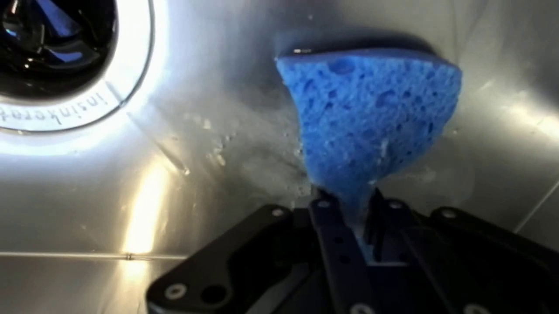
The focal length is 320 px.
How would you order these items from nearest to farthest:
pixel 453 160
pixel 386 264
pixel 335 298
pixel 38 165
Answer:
pixel 335 298 → pixel 386 264 → pixel 38 165 → pixel 453 160

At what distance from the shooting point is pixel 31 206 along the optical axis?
0.17 meters

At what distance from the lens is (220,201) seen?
6.98 inches

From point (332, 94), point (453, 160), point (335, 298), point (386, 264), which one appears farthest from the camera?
point (453, 160)

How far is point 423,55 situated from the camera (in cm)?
12.8

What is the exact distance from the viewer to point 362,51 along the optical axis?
0.12 metres

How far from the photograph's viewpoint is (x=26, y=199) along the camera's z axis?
0.16m

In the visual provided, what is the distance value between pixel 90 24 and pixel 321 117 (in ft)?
0.38

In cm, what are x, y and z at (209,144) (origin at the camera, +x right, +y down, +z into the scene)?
(-3.5, -0.7, 15.7)

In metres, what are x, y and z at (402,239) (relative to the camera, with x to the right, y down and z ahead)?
(0.037, 0.025, 0.099)

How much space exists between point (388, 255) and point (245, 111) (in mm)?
86

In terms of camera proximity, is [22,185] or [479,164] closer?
[22,185]

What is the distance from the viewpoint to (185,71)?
0.446 feet

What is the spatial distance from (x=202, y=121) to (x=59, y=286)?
0.12 metres

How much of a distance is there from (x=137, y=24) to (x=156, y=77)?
0.85 inches

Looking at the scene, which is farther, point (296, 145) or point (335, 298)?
point (296, 145)

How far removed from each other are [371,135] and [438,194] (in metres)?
0.09

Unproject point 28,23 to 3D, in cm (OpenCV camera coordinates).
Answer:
(-11.4, -6.1, 14.5)

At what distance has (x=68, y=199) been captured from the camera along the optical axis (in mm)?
166

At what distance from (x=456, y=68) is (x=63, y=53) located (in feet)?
0.58

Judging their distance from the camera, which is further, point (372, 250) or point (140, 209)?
point (140, 209)

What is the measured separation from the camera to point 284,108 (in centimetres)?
15.0

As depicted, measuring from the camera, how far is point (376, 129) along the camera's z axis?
132 mm
